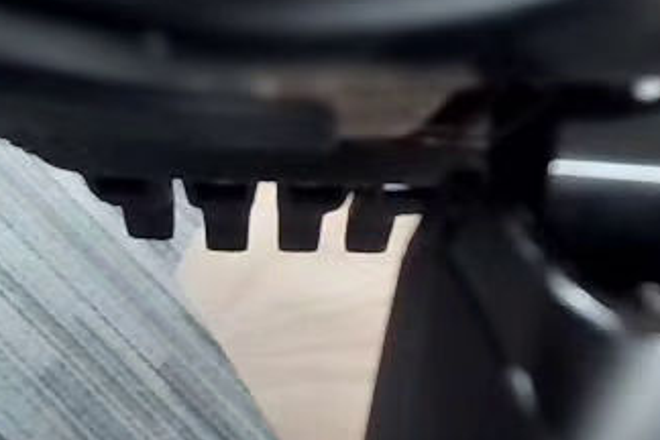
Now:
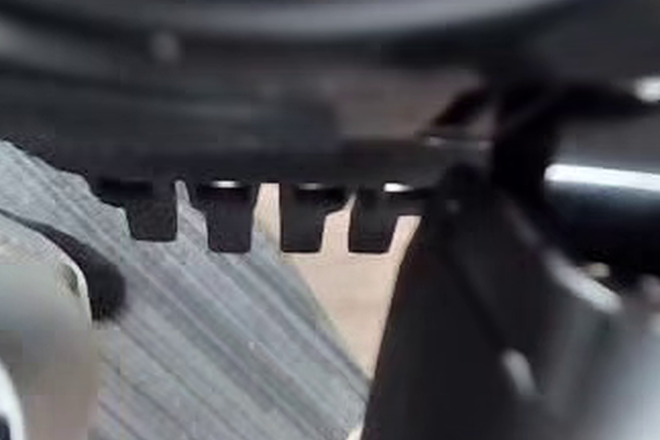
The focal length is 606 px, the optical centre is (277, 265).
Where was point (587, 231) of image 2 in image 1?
on the gripper
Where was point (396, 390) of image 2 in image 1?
on the gripper
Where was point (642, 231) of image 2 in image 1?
on the gripper
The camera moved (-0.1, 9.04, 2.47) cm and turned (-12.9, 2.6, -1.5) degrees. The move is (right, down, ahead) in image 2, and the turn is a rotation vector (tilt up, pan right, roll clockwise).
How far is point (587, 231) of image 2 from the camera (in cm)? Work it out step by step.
In image 1: it moves with the camera, so can't triangulate
Depth ~ 5.2 cm
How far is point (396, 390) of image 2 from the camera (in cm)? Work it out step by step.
In image 1: it moves with the camera, so can't triangulate
Depth ~ 6.8 cm
